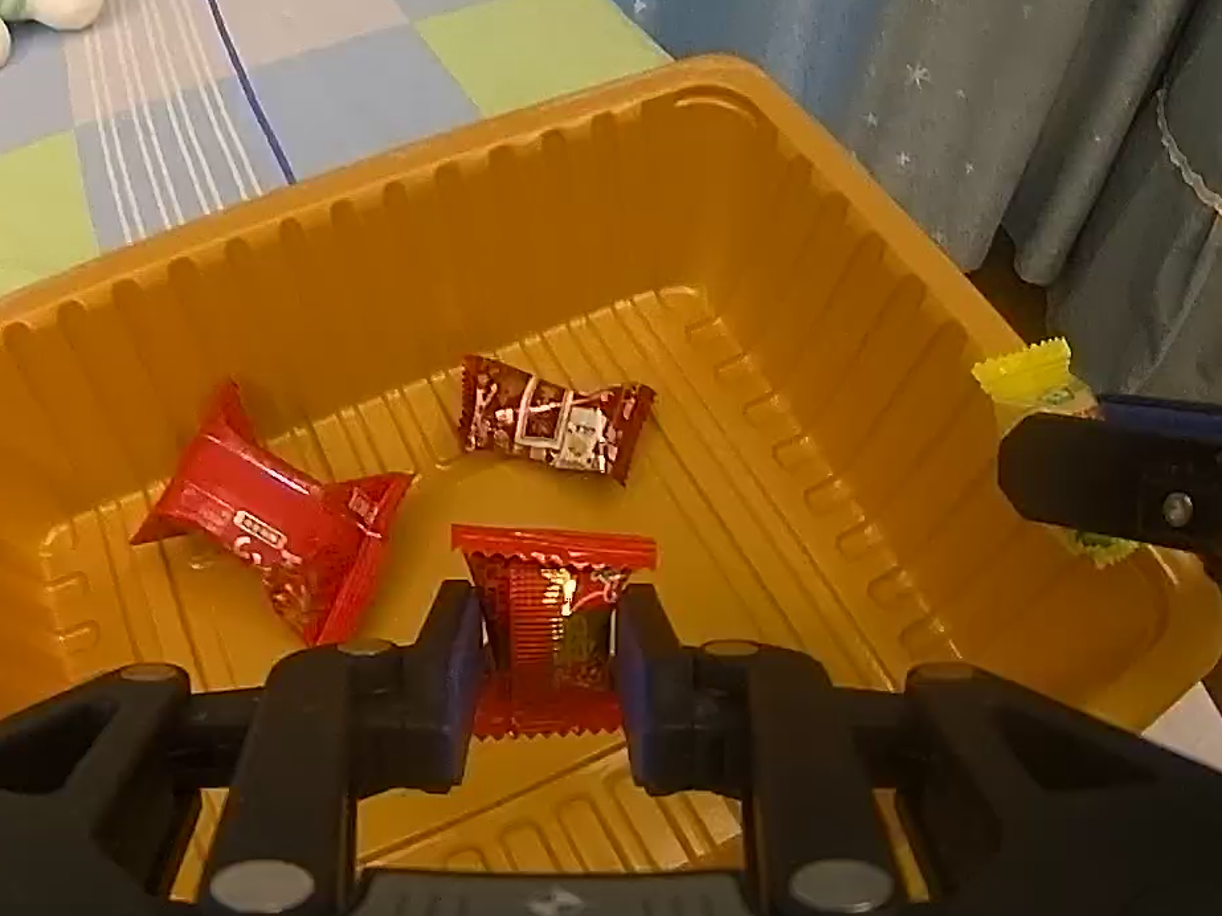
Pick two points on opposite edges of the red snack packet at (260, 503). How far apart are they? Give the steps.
True size ≈ 5.7 cm
Edge pixels: (181, 458), (378, 570)
Size in the image = √((378 - 181)² + (570 - 458)²) = 227 px
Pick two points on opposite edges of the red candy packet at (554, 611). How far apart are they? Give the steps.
True size ≈ 3.2 cm
Edge pixels: (554, 531), (554, 733)
Size in the image = 733 - 531 = 202 px
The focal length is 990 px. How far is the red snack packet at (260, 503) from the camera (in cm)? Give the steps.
Depth = focal length × true size / size in the image = 990 × 5.7 / 227 = 24.9 cm
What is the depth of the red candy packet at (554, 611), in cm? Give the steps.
Depth = focal length × true size / size in the image = 990 × 3.2 / 202 = 15.7 cm
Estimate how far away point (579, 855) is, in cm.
21.1
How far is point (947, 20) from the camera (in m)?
1.069
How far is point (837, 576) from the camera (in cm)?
25.6
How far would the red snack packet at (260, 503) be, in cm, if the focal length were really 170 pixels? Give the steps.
Depth = focal length × true size / size in the image = 170 × 5.7 / 227 = 4.3 cm
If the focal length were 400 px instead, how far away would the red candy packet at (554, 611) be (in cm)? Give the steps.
Depth = focal length × true size / size in the image = 400 × 3.2 / 202 = 6.3 cm
